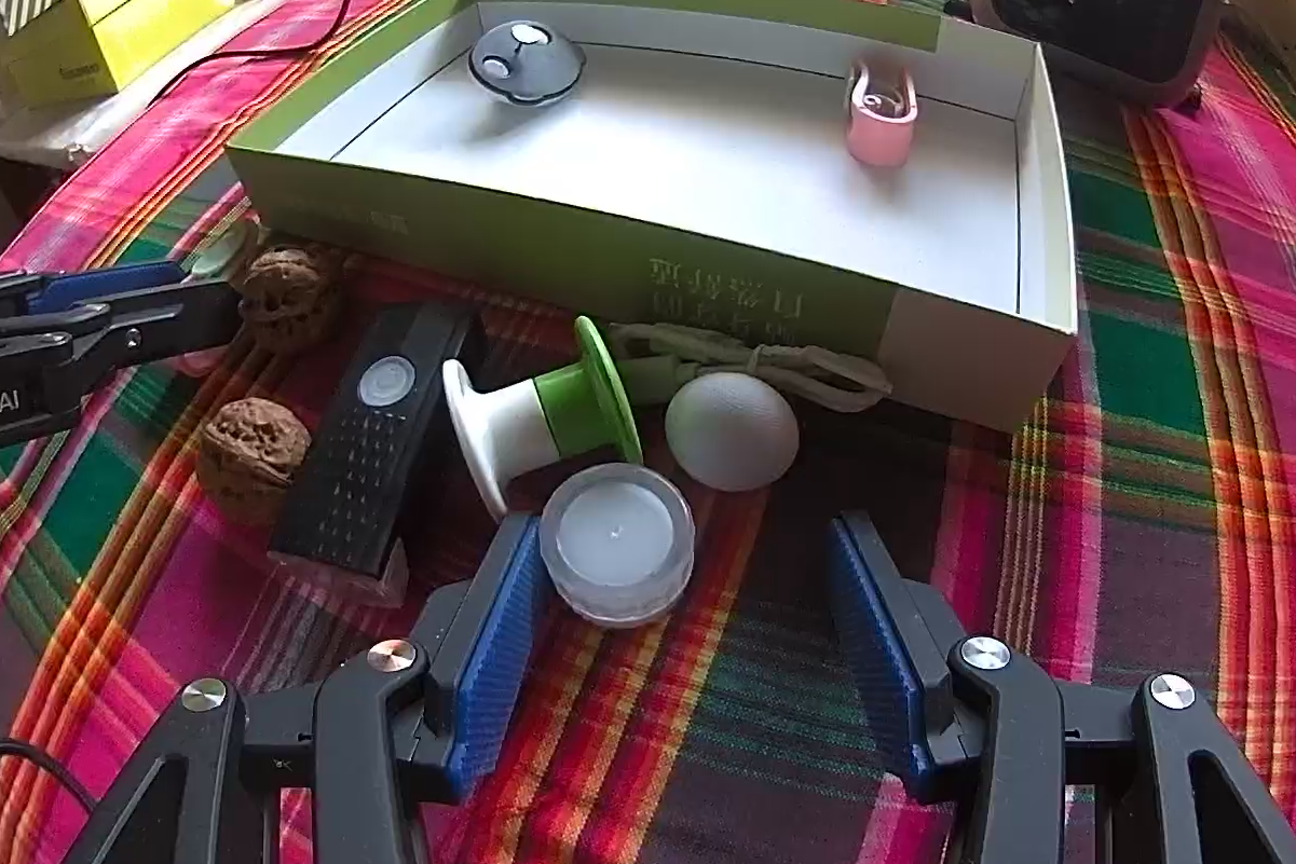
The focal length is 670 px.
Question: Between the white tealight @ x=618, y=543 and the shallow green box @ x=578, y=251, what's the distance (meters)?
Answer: approximately 0.066 m

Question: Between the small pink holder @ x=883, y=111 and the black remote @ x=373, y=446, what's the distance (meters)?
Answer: approximately 0.177 m

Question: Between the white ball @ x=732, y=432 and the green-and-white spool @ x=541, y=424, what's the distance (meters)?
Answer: approximately 0.035 m

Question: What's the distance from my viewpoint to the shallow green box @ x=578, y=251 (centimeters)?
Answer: approximately 14.3 cm

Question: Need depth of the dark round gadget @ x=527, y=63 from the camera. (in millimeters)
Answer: approximately 220 mm

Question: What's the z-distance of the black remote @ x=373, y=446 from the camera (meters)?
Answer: approximately 0.118 m

